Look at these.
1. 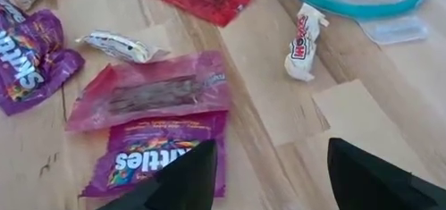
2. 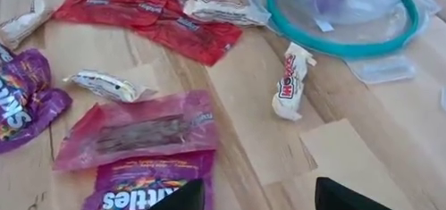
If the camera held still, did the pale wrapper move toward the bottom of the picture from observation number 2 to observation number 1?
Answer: no
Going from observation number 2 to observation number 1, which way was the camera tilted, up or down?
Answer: down
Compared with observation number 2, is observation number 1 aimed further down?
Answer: yes
